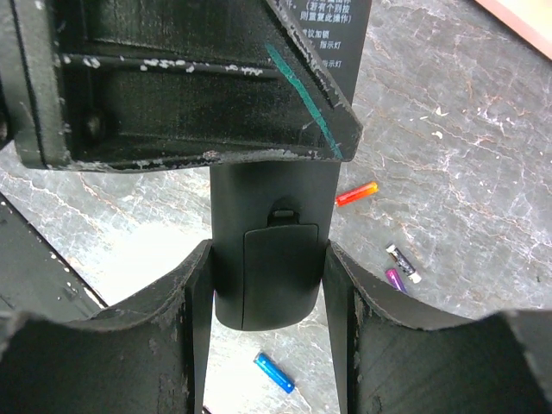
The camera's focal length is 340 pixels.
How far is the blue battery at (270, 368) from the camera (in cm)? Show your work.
Actual size ~ 4.4 cm
Opposite edges: (256, 355), (293, 390)
Apparent size = sqrt((293 - 256)**2 + (390 - 355)**2) = 51 px
Distance = focal length * actual size / apparent size = 340 * 4.4 / 51 = 29.3 cm
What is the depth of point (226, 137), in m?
0.088
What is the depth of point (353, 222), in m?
0.331
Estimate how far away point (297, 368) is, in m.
0.314
